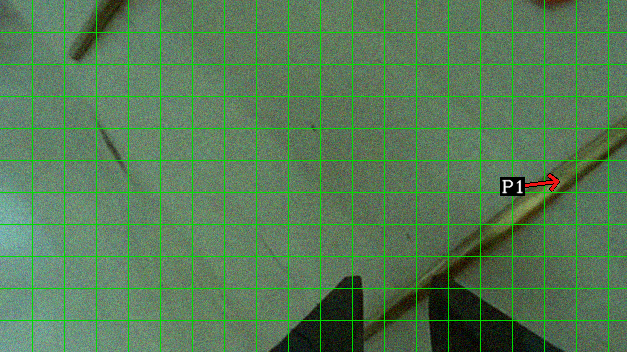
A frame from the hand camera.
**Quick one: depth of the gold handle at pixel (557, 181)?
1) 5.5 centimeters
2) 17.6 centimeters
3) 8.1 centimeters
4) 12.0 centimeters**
4) 12.0 centimeters

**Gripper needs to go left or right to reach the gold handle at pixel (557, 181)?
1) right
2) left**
1) right

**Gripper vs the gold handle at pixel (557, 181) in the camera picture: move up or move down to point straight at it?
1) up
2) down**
1) up

